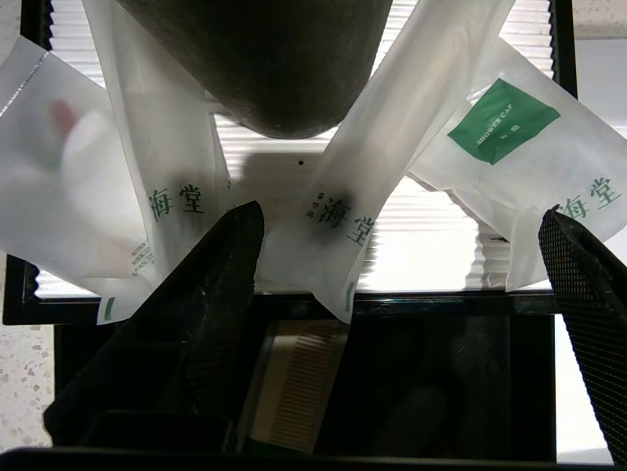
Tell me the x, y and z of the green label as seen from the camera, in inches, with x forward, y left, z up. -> (6.0, -2.0, 1.7)
